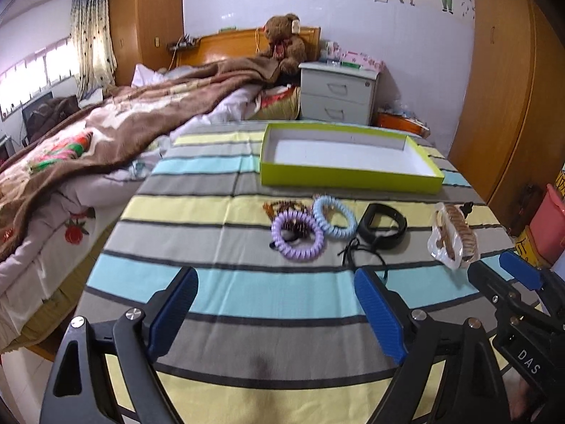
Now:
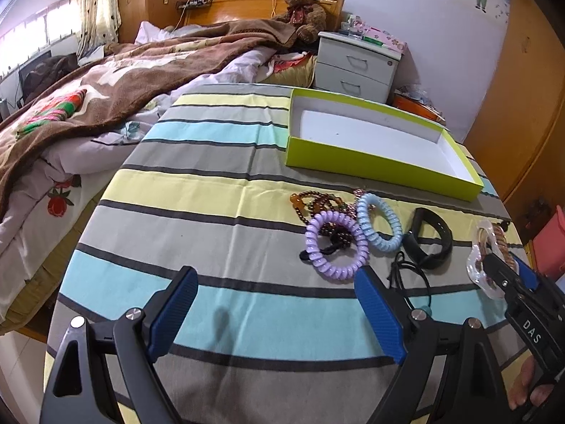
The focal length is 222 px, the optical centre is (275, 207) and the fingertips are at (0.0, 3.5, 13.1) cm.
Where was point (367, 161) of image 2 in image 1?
[331, 173]
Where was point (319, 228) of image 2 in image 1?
[282, 224]
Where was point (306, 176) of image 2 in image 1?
[277, 191]
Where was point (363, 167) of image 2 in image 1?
[327, 179]
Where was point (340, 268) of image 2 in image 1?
[299, 251]
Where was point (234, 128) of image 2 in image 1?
[222, 160]
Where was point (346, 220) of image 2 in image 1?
[304, 217]
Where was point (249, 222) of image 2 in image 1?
[232, 226]
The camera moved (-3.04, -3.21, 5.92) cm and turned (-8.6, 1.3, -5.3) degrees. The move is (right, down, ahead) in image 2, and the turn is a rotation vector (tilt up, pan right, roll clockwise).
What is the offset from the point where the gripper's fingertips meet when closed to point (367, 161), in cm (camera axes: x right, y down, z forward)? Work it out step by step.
In image 1: (331, 173)
Lens distortion: too large to triangulate
Depth by eye ≈ 20.3 cm
Right of the camera ≈ 9.2 cm
Down from the camera ≈ -4.6 cm
Offset = (right, down, depth) - fingertips = (9.2, -4.6, 20.3) - (0.0, 3.5, 13.1) = (9.2, -8.1, 7.2) cm
If I closed now, would that point be between the fingertips? no
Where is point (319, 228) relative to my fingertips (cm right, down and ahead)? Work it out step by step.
In image 1: (282, 224)
Lens distortion: small
With the camera's turn undone = (282, 224) rotated by (8.6, -1.3, 5.3) degrees = (277, 191)
Disparity in x = 277 - 319 = -42 px
Pixels from centre = 277 - 275 = 2 px
Depth = (focal length × move right - pixels from centre × move ahead) / disparity = (222 × (-3.04) - 2 × 5.92) / (-42) = (-674.88 - 11.84) / (-42) = -686.72 / (-42) = 16.4 cm
Right of the camera = (x - centre x) × depth / focal length = (319 - 275) × 16.4 / 222 = 3.3 cm
Down from the camera = (y - centre y) × depth / focal length = (228 - 207) × 16.4 / 222 = 1.6 cm
Offset = (right, down, depth) - fingertips = (3.3, 1.6, 16.4) - (0.0, 3.5, 13.1) = (3.3, -1.9, 3.3) cm
If I closed now, would that point be between the fingertips? no
